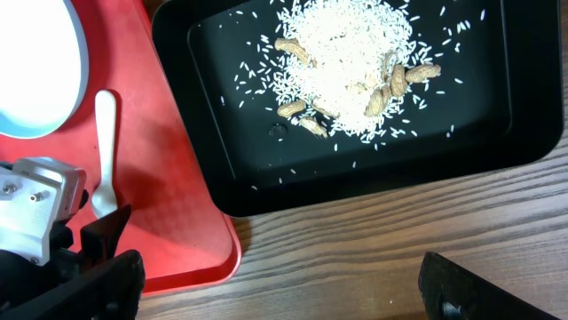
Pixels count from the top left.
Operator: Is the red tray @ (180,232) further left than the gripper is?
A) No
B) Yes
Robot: B) Yes
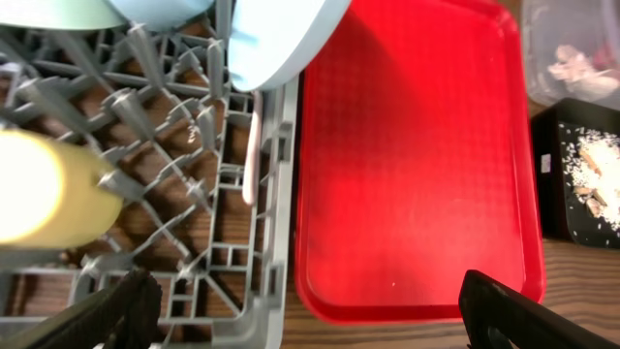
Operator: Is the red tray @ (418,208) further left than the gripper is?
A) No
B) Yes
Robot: A) No
